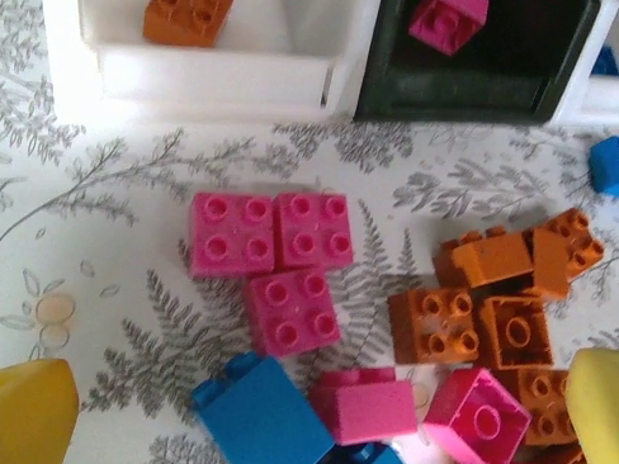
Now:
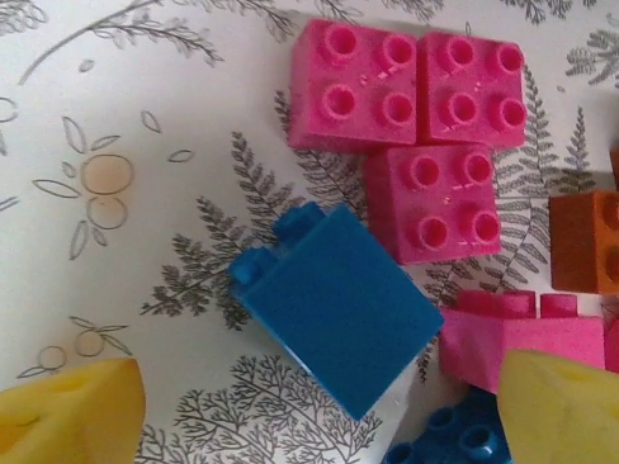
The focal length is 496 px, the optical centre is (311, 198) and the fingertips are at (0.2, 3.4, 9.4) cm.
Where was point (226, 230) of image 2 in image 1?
[143, 343]
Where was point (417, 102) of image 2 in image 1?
[274, 240]
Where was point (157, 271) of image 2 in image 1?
[92, 378]
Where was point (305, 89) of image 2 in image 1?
[194, 239]
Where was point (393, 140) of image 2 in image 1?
[256, 269]
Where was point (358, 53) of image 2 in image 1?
[228, 214]
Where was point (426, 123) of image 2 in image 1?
[282, 254]
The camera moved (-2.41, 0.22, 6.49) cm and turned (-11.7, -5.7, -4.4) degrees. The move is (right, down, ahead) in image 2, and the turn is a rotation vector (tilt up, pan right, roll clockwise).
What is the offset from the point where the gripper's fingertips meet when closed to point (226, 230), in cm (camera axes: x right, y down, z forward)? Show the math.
Match in image 1: (143, 343)
Lens distortion: small
With the camera's turn undone = (143, 343) rotated by (11.7, 5.7, 4.4) degrees = (195, 225)
Parallax in x = 195 - 226 = -31 px
Pixels from centre = 195 - 311 = -116 px
Depth = (focal length · move right - pixels from centre · move ahead) / parallax = (496 · (-2.41) - (-116) · 6.49) / (-31) = (-1195.36 - (-752.84)) / (-31) = -442.52 / (-31) = 14.3 cm
Right of the camera = (x - centre x) · depth / focal length = (226 - 311) · 14.3 / 496 = -2.5 cm
Down from the camera = (y - centre y) · depth / focal length = (230 - 198) · 14.3 / 496 = 0.9 cm
From the fingertips = (right, down, depth) - fingertips = (-2.5, 0.9, 14.3) - (0.2, 3.4, 9.4) = (-2.7, -2.5, 4.9) cm
Is that point where the fingertips would close? no
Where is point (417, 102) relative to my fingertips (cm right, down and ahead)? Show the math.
Match in image 1: (274, 240)
Lens distortion: small
With the camera's turn undone = (274, 240) rotated by (11.7, 5.7, 4.4) degrees = (324, 137)
Parallax in x = 324 - 417 = -93 px
Pixels from centre = 324 - 311 = 13 px
Depth = (focal length · move right - pixels from centre · move ahead) / parallax = (496 · (-2.41) - 13 · 6.49) / (-93) = (-1195.36 - 84.37) / (-93) = -1279.73 / (-93) = 13.8 cm
Right of the camera = (x - centre x) · depth / focal length = (417 - 311) · 13.8 / 496 = 2.9 cm
Down from the camera = (y - centre y) · depth / focal length = (102 - 198) · 13.8 / 496 = -2.7 cm
From the fingertips = (right, down, depth) - fingertips = (2.9, -2.7, 13.8) - (0.2, 3.4, 9.4) = (2.7, -6.1, 4.4) cm
Is that point where the fingertips would close? no
